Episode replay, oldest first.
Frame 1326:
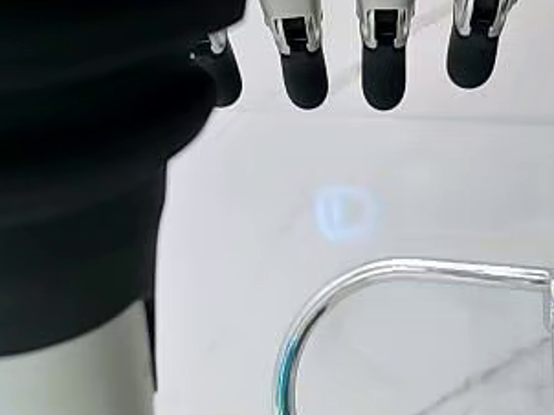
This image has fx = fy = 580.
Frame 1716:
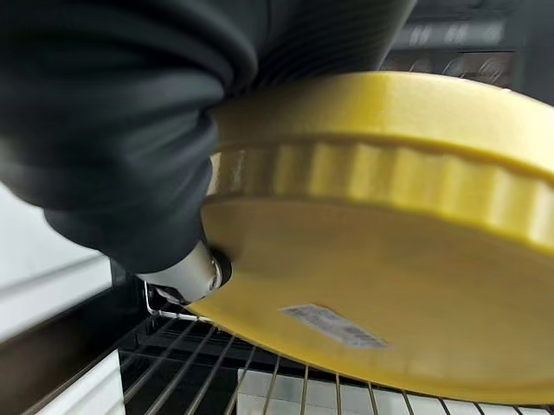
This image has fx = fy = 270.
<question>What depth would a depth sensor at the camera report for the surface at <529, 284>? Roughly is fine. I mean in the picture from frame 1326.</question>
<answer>I'd say 45 centimetres.</answer>
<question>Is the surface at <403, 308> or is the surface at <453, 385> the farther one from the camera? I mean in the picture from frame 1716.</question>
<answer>The more distant is the surface at <453, 385>.</answer>
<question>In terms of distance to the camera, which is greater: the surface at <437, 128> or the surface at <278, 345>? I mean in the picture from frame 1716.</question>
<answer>It's the surface at <278, 345>.</answer>
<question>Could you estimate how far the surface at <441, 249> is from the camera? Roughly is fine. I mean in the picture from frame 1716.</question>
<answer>9 centimetres from the camera.</answer>
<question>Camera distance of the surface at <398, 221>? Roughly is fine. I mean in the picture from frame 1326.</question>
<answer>56 centimetres or so.</answer>
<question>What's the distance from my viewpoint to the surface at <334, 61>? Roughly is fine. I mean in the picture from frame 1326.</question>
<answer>Around 55 centimetres.</answer>
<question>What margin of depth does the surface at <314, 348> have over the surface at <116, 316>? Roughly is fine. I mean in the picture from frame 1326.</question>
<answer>54 centimetres more distance.</answer>
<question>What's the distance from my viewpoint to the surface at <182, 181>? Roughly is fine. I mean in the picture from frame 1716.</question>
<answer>About 6 centimetres.</answer>
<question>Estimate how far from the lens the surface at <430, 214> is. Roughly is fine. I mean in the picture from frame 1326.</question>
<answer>The surface at <430, 214> sits about 55 centimetres away.</answer>
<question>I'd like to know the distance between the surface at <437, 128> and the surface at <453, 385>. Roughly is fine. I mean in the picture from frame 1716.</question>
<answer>approx 22 centimetres</answer>
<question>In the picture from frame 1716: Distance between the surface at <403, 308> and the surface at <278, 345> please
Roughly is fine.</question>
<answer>Around 11 centimetres, point to point.</answer>
